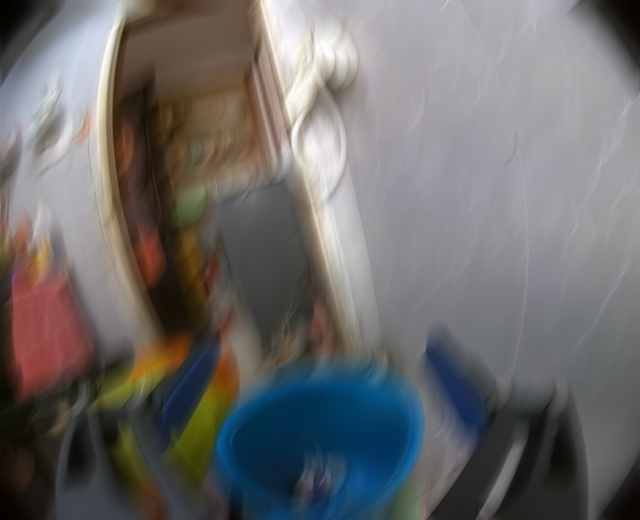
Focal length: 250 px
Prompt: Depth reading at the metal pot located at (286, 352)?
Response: The metal pot located at (286, 352) sits about 98.7 centimeters away.

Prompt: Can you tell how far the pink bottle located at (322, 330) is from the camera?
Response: Estimated at 107.0 centimeters.

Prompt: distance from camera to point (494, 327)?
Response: About 39.3 centimeters from the camera.

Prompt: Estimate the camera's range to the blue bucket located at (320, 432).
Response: 39.5 centimeters or so.

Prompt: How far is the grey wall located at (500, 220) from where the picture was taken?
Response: 32.9 centimeters from the camera.

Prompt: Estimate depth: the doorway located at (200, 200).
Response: Close to 169.9 centimeters.

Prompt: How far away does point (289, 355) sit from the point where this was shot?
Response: Close to 96.8 centimeters.

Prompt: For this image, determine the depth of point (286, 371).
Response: Roughly 97.4 centimeters.

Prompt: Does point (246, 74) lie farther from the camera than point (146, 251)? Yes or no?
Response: yes

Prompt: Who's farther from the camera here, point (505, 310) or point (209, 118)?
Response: Point (209, 118) is more distant.

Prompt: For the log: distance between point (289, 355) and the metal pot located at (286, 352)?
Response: Around 2.5 centimeters.

